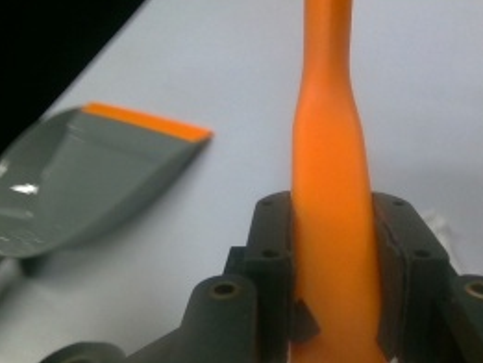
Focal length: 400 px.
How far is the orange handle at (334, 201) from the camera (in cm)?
9.4
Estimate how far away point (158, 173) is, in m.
0.271
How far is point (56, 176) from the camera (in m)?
0.349
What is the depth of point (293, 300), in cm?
8.3
